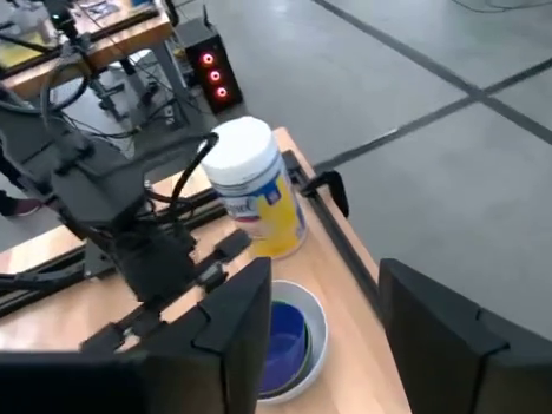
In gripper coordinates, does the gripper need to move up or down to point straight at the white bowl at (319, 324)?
Down.
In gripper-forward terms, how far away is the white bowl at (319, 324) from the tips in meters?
Roughly 0.315 m.
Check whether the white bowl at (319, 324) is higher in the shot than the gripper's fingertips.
No.
